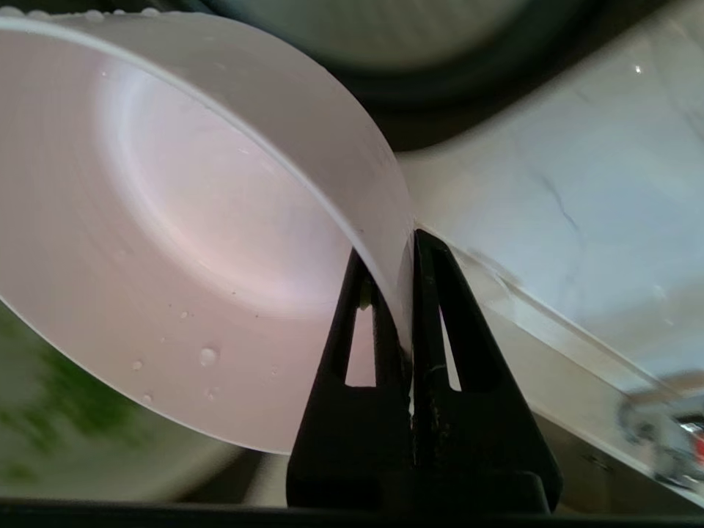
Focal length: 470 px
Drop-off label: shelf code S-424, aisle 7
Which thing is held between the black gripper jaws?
A pale pink, open container

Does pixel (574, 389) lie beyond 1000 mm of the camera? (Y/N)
N

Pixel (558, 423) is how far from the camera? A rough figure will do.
599 mm

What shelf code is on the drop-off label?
S-424

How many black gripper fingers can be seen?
Two fingers

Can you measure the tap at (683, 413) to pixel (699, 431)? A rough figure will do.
30 mm

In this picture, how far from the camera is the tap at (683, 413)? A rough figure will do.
590 mm

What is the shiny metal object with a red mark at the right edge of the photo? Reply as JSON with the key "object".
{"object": "tap"}

